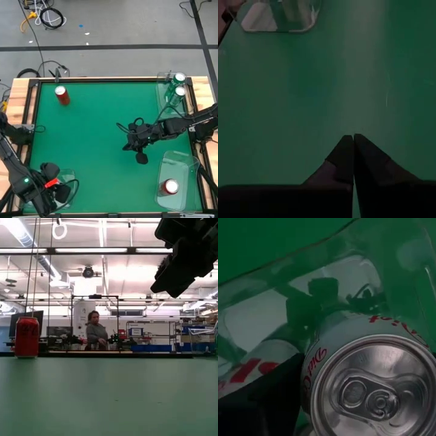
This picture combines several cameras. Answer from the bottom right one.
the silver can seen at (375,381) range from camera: 3.0 inches.
